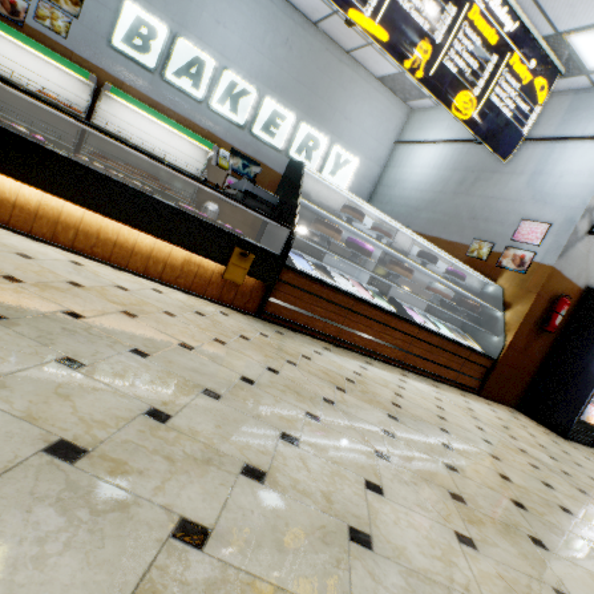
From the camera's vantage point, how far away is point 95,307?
2.57 m

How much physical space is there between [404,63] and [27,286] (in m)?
5.33

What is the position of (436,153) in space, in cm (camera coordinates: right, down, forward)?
(298, -298, 930)

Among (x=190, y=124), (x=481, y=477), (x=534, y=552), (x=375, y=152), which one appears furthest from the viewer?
(x=375, y=152)

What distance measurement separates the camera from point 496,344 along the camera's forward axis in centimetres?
645

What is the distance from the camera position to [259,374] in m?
2.71

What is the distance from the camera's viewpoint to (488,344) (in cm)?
657

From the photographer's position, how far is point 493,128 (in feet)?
21.8

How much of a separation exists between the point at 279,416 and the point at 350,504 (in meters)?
0.67

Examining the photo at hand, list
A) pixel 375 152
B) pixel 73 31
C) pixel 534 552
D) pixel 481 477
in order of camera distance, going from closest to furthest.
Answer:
pixel 534 552
pixel 481 477
pixel 73 31
pixel 375 152

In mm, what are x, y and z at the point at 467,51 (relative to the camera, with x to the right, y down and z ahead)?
(2296, -3243, 6011)

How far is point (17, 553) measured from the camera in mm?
846

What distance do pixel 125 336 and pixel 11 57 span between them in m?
7.30

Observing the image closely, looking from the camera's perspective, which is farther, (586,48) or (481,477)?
(586,48)

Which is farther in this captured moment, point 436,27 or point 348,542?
point 436,27

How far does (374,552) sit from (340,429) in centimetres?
101

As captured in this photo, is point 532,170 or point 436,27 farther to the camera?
point 532,170

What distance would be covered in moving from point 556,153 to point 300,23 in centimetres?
554

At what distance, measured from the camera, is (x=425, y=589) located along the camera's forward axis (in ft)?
4.16

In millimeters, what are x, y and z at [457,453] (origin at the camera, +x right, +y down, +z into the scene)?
(1162, 1139, 2911)

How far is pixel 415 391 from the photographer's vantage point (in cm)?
450

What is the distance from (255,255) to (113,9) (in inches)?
244

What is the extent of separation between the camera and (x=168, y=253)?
3.97 metres
